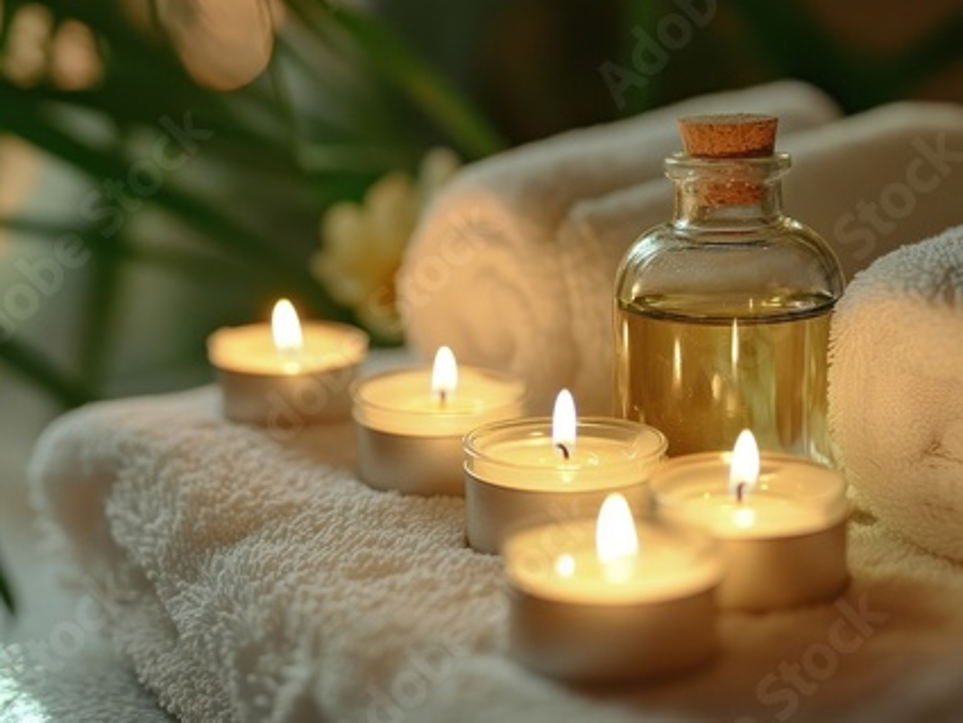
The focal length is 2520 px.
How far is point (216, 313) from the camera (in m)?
0.753
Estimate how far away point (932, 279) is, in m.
0.510
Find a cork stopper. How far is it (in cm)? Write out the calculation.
Position in the image: (728, 134)
Edge pixels: (680, 134), (773, 137)
Apparent size = sqrt((773 - 680)**2 + (137 - 134)**2) = 93 px
Physical size ~ 2.0 cm
Depth = focal length * physical size / apparent size = 2520 * 2.0 / 93 = 54.2 cm
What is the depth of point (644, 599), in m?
0.461
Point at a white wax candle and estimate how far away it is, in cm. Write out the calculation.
Position in the image: (554, 468)
Edge pixels: (470, 456), (662, 454)
Apparent size = sqrt((662 - 470)**2 + (456 - 454)**2) = 192 px
Physical size ~ 4.1 cm
Depth = focal length * physical size / apparent size = 2520 * 4.1 / 192 = 53.8 cm
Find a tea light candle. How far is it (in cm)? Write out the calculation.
Position in the image: (610, 597)
Edge pixels: (508, 594), (714, 599)
Apparent size = sqrt((714 - 508)**2 + (599 - 594)**2) = 206 px
Physical size ~ 3.8 cm
Depth = focal length * physical size / apparent size = 2520 * 3.8 / 206 = 46.5 cm
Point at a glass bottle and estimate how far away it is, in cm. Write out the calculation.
Position in the image: (728, 304)
Edge pixels: (723, 118), (728, 445)
Apparent size = sqrt((728 - 723)**2 + (445 - 118)**2) = 327 px
Physical size ~ 7.1 cm
Depth = focal length * physical size / apparent size = 2520 * 7.1 / 327 = 54.7 cm
